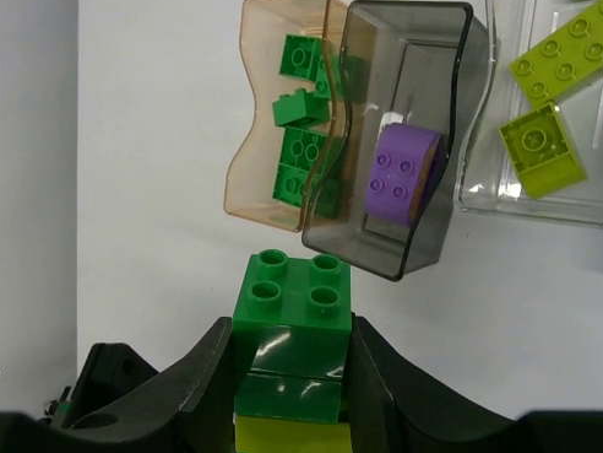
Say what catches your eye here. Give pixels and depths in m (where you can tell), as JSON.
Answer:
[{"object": "smoky grey bin", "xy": [427, 76], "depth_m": 0.343}, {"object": "clear bin", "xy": [512, 3]}, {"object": "tan-orange bin", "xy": [261, 101], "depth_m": 0.390}, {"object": "purple brick", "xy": [400, 174], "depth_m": 0.302}]

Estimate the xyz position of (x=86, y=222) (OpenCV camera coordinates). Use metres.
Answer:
(-0.291, -0.005, 0.651)

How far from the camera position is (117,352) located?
0.751ft

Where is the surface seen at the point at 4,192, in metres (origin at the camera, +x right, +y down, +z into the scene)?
(-0.414, -0.048, 0.668)

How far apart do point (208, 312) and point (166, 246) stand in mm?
96

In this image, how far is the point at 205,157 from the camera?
0.492 metres

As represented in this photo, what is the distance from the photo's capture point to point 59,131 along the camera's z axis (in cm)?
71.3

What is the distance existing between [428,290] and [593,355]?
0.361ft

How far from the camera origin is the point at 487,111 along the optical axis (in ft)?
1.044

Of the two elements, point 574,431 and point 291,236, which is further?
point 291,236

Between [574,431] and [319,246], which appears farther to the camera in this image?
[319,246]

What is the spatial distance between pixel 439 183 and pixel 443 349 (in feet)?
0.407

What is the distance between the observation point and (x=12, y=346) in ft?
2.332

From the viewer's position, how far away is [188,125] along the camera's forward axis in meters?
0.507

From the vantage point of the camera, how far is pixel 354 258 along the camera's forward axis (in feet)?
1.050

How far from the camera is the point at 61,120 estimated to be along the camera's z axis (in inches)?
28.05

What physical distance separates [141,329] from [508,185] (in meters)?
0.453

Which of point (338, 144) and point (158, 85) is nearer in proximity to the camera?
point (338, 144)
